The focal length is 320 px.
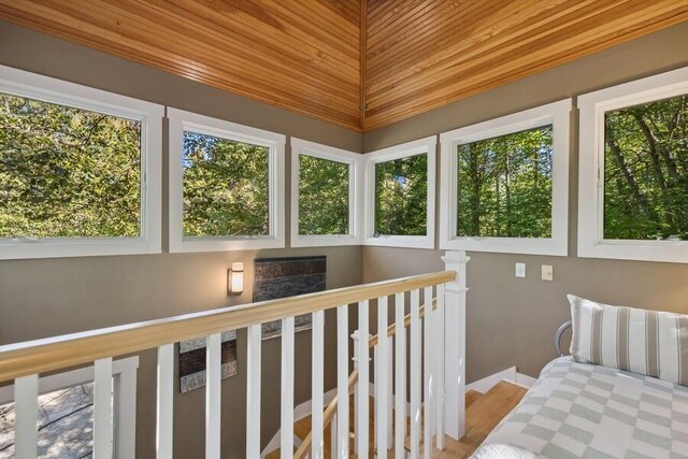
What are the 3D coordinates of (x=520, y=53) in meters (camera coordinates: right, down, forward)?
(1.37, -1.37, 2.50)

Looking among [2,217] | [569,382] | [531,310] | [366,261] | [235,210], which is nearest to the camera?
[569,382]

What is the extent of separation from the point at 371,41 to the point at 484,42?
3.89 feet

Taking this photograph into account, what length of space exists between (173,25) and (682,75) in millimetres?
3367

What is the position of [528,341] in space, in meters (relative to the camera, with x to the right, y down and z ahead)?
(1.47, 0.89, 2.57)

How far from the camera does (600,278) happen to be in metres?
2.24

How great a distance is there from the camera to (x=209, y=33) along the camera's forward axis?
249 cm

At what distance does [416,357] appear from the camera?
5.26 feet

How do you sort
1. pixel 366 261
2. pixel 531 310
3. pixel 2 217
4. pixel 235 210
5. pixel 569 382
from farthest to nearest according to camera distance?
pixel 366 261, pixel 235 210, pixel 531 310, pixel 2 217, pixel 569 382

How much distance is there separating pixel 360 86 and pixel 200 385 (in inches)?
133

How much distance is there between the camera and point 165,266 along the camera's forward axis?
8.54 ft

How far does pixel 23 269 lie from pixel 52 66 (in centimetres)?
133

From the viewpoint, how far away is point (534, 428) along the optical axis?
4.06ft

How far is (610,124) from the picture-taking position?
7.44 feet

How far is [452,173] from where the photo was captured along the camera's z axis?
3.12m

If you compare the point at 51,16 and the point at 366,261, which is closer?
the point at 51,16

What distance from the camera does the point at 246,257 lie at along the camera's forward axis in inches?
121

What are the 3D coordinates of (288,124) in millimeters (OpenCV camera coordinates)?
(-577, -1098, 3363)

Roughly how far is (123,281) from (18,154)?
102 cm

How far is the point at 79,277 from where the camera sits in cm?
222

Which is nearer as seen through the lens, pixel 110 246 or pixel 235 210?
pixel 110 246

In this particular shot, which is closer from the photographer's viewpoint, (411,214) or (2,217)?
(2,217)

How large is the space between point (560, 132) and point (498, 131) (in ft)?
1.64
